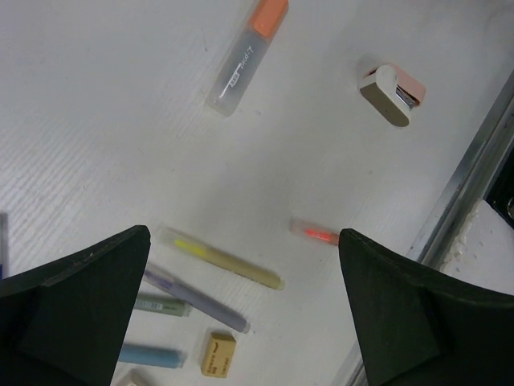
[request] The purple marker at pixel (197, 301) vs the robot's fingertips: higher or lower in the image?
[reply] lower
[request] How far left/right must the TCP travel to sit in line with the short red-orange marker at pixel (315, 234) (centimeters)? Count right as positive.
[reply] 6
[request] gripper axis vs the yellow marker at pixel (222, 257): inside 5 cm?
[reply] no
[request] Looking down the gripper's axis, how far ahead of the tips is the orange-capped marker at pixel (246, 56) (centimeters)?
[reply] 18
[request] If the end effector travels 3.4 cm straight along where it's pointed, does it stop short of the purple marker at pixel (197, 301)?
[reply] no
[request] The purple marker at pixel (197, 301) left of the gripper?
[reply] yes
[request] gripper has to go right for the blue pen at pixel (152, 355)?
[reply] no
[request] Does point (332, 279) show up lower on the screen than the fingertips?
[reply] yes
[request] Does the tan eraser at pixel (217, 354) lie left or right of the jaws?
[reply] left
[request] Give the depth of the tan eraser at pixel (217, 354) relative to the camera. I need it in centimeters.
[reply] 27
